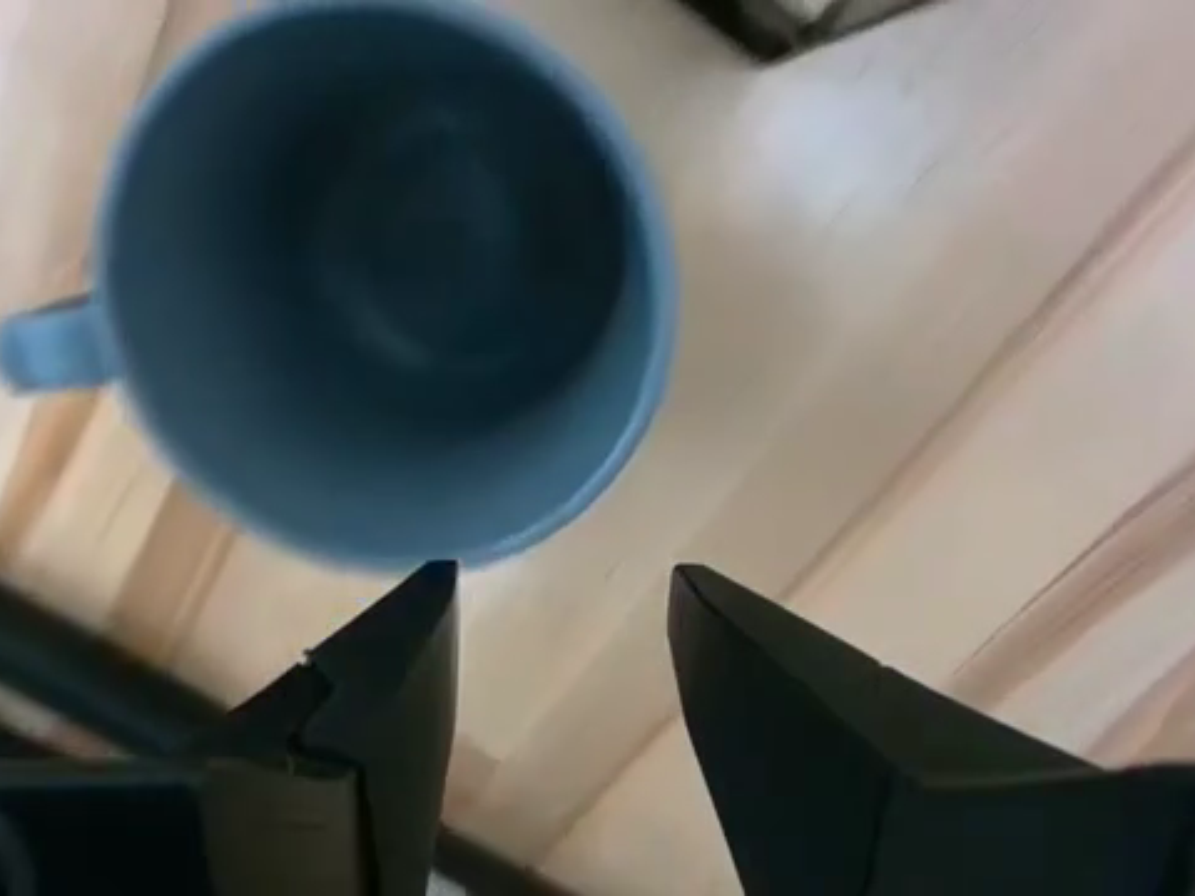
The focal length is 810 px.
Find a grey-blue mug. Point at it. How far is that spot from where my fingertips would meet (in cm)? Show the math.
Where the fingertips would meet: at (567, 597), depth ≈ 11.0 cm
Grey-blue mug: at (389, 277), depth ≈ 19.4 cm
Forward = object depth − fingertip depth = 19.4 − 11.0 = 8.4 cm
Right of the fingertips ≈ -3.5 cm
Down from the fingertips ≈ -6.2 cm
Straight-line distance = √(forward² + right² + down²) = √(8.4² + (-3.5)² + (-6.2)²) = 11.0 cm
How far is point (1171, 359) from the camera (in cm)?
19.2
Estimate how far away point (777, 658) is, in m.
0.07
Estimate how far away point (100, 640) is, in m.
0.26
